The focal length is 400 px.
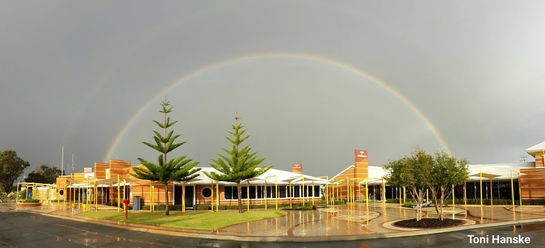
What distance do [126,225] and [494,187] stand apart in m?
37.0

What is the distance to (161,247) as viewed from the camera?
14.8 metres

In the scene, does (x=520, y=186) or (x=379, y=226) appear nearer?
(x=379, y=226)

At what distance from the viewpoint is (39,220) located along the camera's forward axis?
27781mm

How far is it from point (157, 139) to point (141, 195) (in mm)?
9516

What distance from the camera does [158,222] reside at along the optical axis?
23.2 meters

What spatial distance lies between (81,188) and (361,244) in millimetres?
52707

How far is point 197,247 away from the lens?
49.3ft

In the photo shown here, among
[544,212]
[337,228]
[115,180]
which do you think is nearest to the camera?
[337,228]

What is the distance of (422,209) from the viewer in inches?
1298

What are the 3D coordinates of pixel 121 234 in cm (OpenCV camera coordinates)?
(-722, 531, 1905)

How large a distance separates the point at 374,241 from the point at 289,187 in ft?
95.4

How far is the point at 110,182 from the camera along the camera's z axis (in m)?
35.3

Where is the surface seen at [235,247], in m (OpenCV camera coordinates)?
(-1.39, 4.64, 14.91)

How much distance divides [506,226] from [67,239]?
20412 millimetres

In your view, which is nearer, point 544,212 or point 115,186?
point 544,212

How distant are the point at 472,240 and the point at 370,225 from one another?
20.4 ft

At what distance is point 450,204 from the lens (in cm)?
4022

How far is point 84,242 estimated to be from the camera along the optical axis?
16516 mm

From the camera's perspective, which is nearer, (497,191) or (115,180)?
(115,180)

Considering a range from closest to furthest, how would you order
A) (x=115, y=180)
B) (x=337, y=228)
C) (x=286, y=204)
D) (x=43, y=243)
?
(x=43, y=243), (x=337, y=228), (x=115, y=180), (x=286, y=204)

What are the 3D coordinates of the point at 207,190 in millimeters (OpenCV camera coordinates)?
(-6239, 6445, 38406)

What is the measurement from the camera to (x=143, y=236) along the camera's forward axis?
18594 mm
